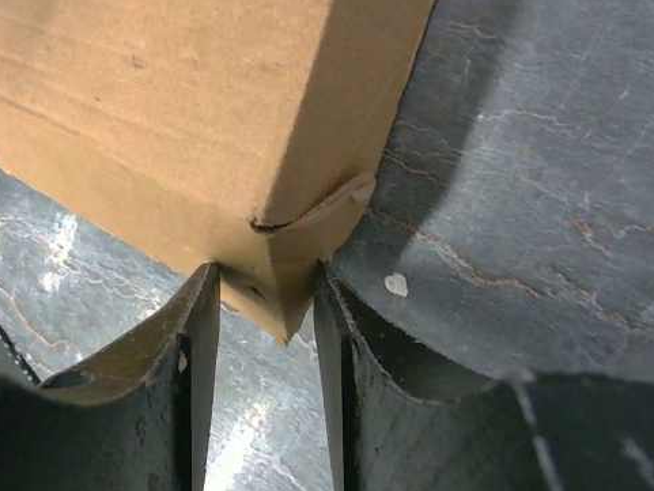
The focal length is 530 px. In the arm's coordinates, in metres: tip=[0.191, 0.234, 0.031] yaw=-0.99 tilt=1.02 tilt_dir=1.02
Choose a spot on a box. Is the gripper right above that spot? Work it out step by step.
Box: pixel (192, 79)
Going straight down, the gripper lands at: (265, 278)
Gap right in the image ≈ 0.001 m
Gap up in the image ≈ 0.049 m
Image right, in the arm's axes = (cos(yaw), sin(yaw)) = (cos(-0.99), sin(-0.99)) = (0.549, -0.836)
Image up, in the arm's axes = (-sin(yaw), cos(yaw)) = (0.836, 0.549)
Move = gap right * image right + gap up * image up = 0.001 * (0.549, -0.836) + 0.049 * (0.836, 0.549) = (0.042, 0.026) m
New position = tip + move = (0.191, 0.234) + (0.042, 0.026) = (0.233, 0.260) m
Distance to move = sqrt(0.042^2 + 0.026^2) = 0.049 m
Lined up (within 0.02 m)? 0.049 >= 0.02, so no
